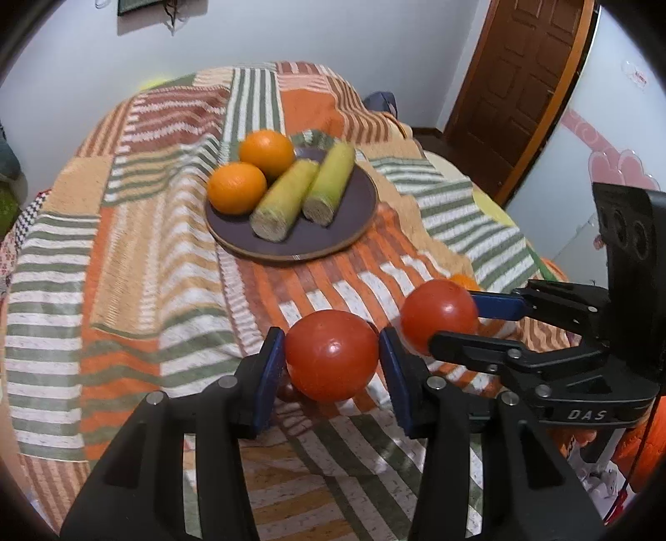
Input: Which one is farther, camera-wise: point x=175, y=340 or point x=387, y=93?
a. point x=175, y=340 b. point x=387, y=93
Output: b
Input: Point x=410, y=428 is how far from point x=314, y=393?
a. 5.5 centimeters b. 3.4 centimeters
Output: a
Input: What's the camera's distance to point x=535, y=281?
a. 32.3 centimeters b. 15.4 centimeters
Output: b
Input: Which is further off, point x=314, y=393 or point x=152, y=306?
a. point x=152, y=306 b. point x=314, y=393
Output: a
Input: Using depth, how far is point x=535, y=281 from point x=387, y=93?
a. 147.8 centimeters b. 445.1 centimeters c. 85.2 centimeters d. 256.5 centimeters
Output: a
